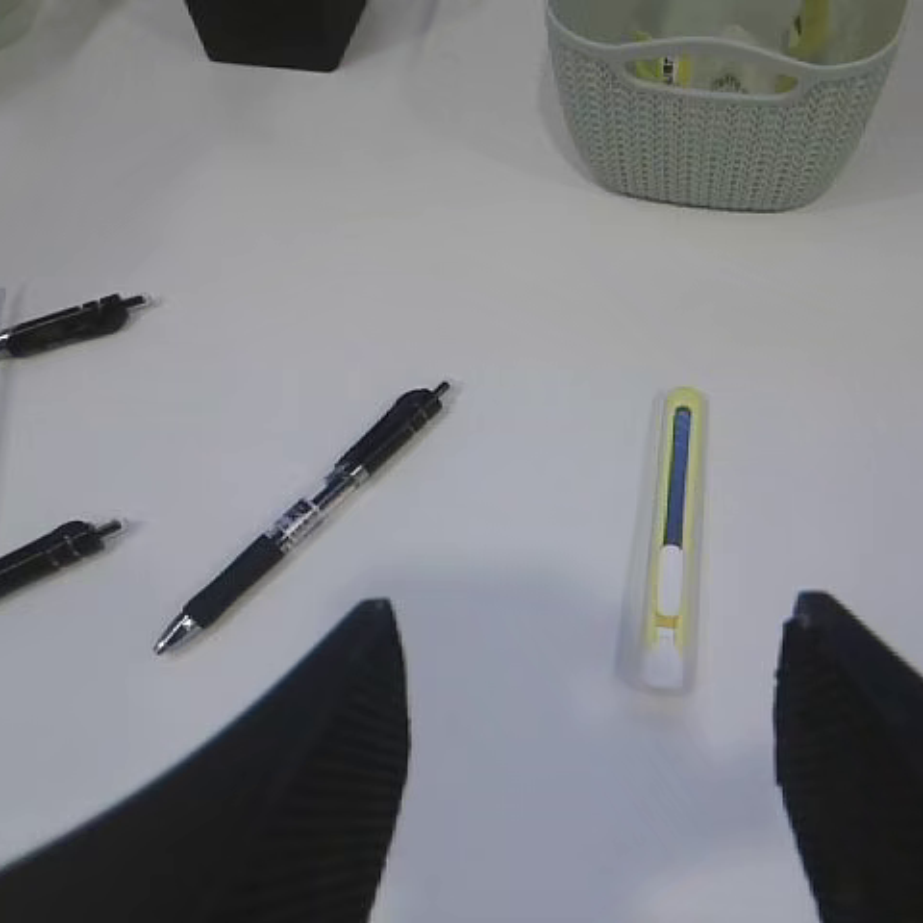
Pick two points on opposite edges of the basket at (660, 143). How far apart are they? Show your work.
Physical size ≈ 13.3 cm
Edges: (562, 105), (873, 105)
Size in the image = 873 - 562 = 311 px
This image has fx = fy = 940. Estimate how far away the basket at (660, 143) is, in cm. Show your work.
Depth = focal length * physical size / size in the image = 940 * 13.3 / 311 = 40.2 cm
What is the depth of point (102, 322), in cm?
41.7
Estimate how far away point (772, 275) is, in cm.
42.9
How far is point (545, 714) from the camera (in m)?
0.327
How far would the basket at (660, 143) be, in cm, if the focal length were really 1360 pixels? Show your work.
Depth = focal length * physical size / size in the image = 1360 * 13.3 / 311 = 58.2 cm
